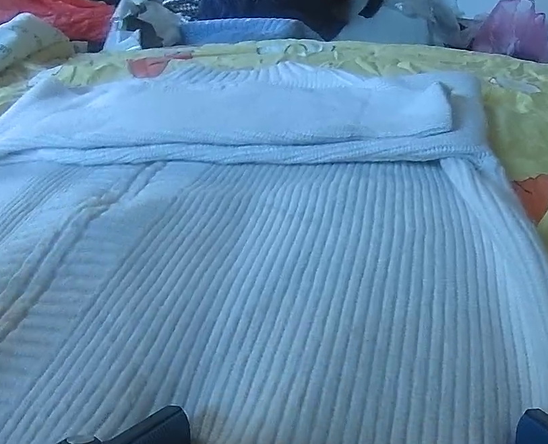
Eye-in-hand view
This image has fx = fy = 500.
**I need the actual distance from point (25, 66) to point (183, 203), not the on-screen one. (in millimetres)**
approx. 609 millimeters

**I need to know: is point (83, 334) nearer the camera than point (390, 93) is?**
yep

**Guess how far point (192, 378) is from the lens. (in millimetres)**
approx. 159 millimeters

**From the camera's point of view, is point (106, 187) or point (25, 66) farther away?**
point (25, 66)

